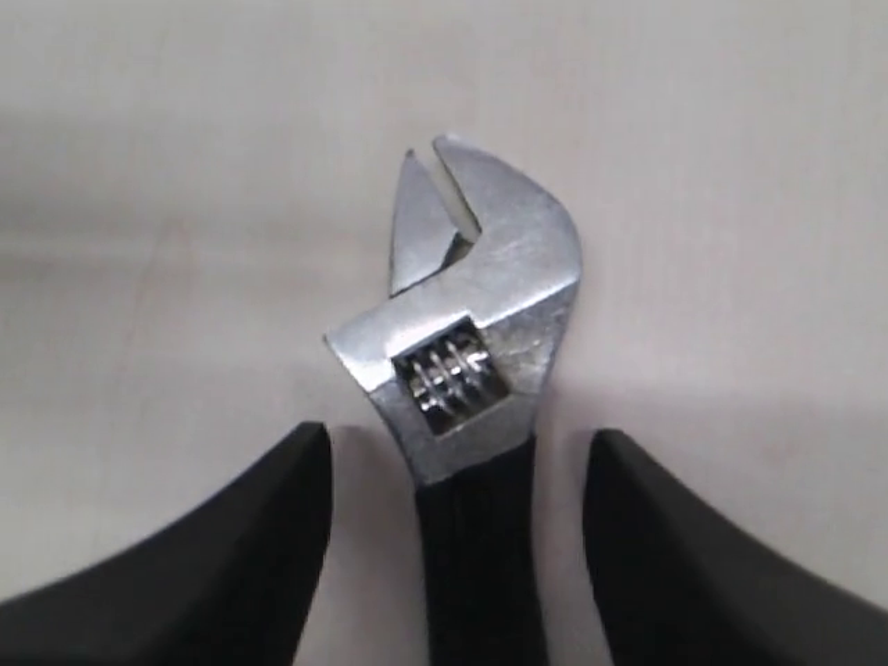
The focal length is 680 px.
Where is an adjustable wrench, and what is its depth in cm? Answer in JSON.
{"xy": [472, 362], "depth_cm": 12.4}
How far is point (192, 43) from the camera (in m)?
0.141
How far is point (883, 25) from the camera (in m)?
0.131
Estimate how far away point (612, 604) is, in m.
0.103
